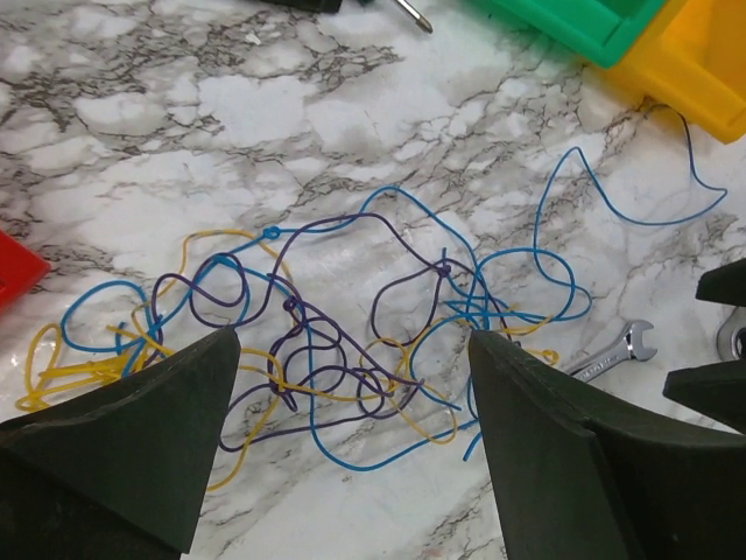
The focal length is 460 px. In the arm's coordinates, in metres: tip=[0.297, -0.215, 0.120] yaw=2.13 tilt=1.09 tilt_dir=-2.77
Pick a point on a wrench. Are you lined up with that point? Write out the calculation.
Wrench: pixel (627, 347)
Spot straight below the gripper: (301, 353)
Offset right in the image ≈ 0.224 m
Offset up in the image ≈ 0.005 m
Image right, in the arm's axes = (cos(yaw), sin(yaw)) = (cos(2.13), sin(2.13)) = (-0.531, 0.848)
Image up, in the arm's axes = (-sin(yaw), cos(yaw)) = (-0.848, -0.531)
Move = offset right · image right + offset up · image up = 0.224 · (-0.531, 0.848) + 0.005 · (-0.848, -0.531) = (-0.123, 0.187) m
Target = tip + move = (0.297, -0.215) + (-0.123, 0.187) = (0.174, -0.028) m
Length of the move = √((-0.123)² + 0.187²) = 0.224 m
Lined up (within 0.02 m)? 0.224 ≥ 0.02, so no
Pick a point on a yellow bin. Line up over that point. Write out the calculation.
Yellow bin: pixel (688, 61)
Spot straight below the gripper: (301, 353)
Offset right in the image ≈ 0.246 m
Offset up in the image ≈ 0.193 m
Image right, in the arm's axes = (cos(yaw), sin(yaw)) = (cos(2.13), sin(2.13)) = (-0.531, 0.848)
Image up, in the arm's axes = (-sin(yaw), cos(yaw)) = (-0.848, -0.531)
Move = offset right · image right + offset up · image up = 0.246 · (-0.531, 0.848) + 0.193 · (-0.848, -0.531) = (-0.294, 0.106) m
Target = tip + move = (0.297, -0.215) + (-0.294, 0.106) = (0.003, -0.109) m
Length of the move = √((-0.294)² + 0.106²) = 0.313 m
Lined up before the move (within 0.02 m)? 0.313 ≥ 0.02, so no
